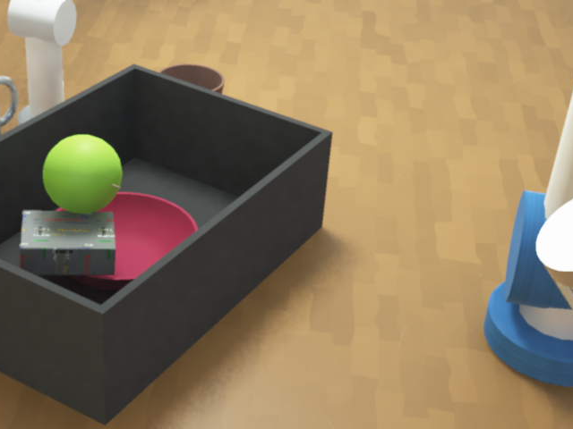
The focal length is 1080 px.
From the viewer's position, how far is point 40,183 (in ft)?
3.754

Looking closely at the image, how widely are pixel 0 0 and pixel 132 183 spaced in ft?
1.905

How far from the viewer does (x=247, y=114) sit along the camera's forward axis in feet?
3.840

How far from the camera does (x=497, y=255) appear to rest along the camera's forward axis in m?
1.175

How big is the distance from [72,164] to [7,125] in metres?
0.365

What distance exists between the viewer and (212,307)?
102.0cm

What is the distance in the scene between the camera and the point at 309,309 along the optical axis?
106.9 cm

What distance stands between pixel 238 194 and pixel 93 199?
244mm

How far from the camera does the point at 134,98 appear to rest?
1245mm

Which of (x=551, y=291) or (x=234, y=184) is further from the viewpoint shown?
(x=234, y=184)

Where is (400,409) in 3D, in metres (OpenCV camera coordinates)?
(0.101, 0.174, 0.957)

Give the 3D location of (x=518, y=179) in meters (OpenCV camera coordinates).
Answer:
(0.285, -0.043, 1.319)

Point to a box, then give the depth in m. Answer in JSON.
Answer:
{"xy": [67, 243], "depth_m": 1.003}

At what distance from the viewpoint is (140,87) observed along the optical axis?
1234 millimetres

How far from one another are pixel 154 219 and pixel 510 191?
43.7 centimetres

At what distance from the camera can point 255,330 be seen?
1.036 metres

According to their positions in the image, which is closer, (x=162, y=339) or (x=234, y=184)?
(x=162, y=339)
